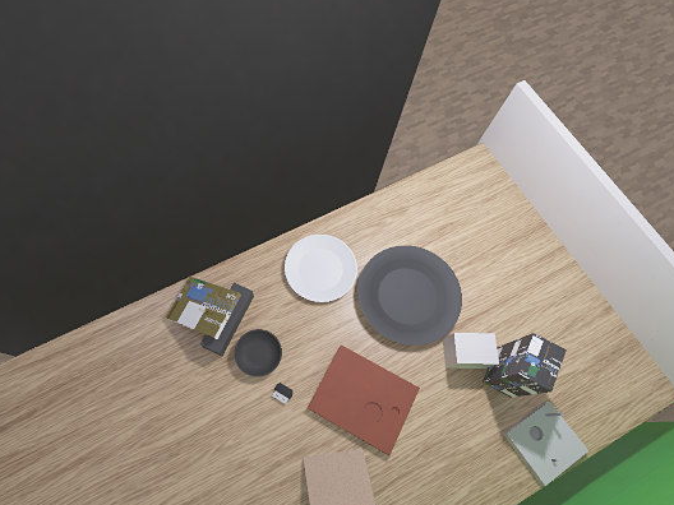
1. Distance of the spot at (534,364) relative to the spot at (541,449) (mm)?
192
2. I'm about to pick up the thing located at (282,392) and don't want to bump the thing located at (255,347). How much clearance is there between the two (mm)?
27
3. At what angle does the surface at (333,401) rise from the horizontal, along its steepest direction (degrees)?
0
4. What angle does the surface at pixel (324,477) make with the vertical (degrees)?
69
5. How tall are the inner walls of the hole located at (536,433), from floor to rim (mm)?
13
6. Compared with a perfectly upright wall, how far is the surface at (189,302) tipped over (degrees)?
67
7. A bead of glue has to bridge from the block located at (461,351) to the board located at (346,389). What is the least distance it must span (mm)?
70
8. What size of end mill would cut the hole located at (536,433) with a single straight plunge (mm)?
25
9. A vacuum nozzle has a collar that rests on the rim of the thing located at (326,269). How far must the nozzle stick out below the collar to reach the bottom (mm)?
12
